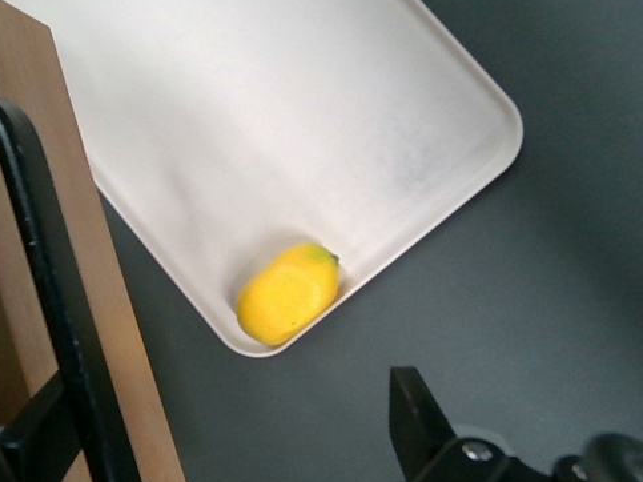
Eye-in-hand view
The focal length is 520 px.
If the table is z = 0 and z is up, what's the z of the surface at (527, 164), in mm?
0
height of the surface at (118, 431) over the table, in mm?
268
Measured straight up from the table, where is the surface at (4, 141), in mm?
268
